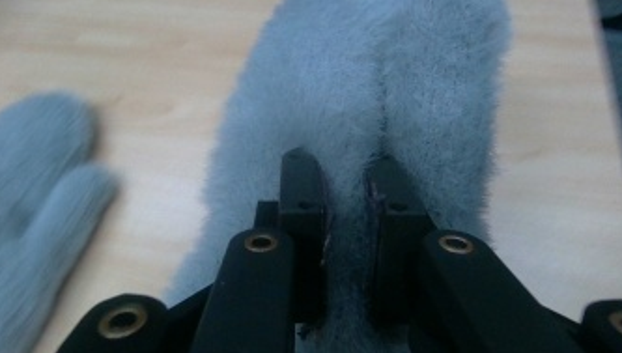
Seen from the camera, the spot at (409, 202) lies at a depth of 8.2 cm.
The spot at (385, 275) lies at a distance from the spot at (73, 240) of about 19.2 cm.
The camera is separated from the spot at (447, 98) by 10.9 cm.
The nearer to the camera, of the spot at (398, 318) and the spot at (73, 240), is the spot at (398, 318).
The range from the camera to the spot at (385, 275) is 8.2 cm.
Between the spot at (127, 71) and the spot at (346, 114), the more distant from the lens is the spot at (127, 71).
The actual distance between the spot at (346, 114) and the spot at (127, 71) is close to 25.2 cm.
